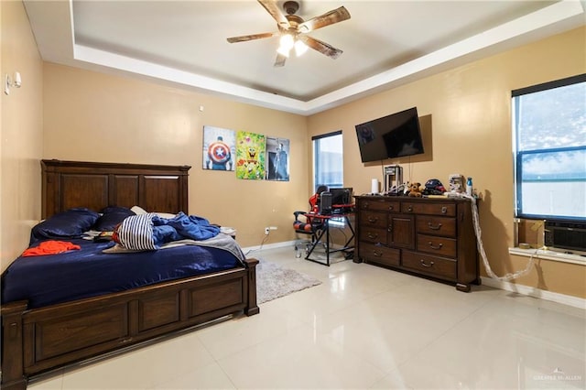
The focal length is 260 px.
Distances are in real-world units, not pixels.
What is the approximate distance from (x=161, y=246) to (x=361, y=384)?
180 cm

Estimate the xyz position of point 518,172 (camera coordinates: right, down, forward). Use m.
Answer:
(2.57, -0.26, 2.98)

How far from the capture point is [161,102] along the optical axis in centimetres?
399

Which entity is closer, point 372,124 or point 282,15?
point 282,15

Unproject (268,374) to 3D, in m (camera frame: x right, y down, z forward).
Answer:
(-0.16, 1.15, 1.67)

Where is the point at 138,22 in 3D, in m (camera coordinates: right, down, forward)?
(-1.64, -1.84, 2.79)

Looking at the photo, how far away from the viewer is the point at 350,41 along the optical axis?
3156mm

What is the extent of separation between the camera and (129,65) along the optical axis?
11.6 ft

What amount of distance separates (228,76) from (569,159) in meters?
4.39

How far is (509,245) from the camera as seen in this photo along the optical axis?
3010mm

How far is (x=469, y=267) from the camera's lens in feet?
10.0

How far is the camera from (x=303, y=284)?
10.4ft

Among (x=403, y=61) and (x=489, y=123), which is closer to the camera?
(x=489, y=123)

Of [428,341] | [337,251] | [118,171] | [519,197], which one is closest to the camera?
[428,341]

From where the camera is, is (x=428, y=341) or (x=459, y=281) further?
(x=459, y=281)

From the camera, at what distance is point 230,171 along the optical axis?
4.68 meters

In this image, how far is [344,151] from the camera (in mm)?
4945

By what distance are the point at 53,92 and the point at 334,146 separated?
14.2ft

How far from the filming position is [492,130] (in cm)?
313

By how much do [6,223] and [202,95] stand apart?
10.5 ft

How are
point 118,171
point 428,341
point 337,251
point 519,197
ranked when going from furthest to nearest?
point 337,251
point 118,171
point 519,197
point 428,341

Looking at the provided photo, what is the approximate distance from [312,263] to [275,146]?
2.42 metres

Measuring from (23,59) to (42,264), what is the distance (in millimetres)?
1866
